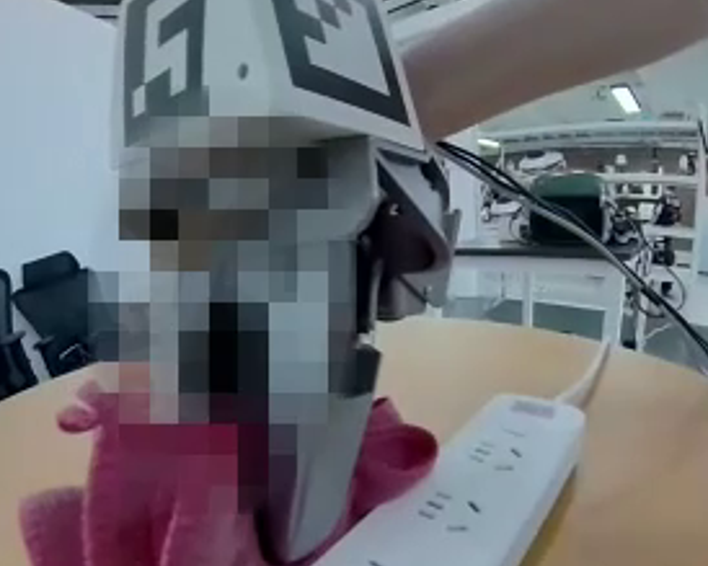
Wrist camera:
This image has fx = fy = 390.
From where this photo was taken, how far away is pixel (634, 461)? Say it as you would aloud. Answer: Nineteen centimetres
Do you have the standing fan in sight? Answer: No
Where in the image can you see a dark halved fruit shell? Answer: Not in the image
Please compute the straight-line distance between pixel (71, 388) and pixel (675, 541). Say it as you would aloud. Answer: Sixty-eight centimetres
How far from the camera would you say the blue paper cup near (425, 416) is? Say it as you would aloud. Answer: Blue paper cup not found
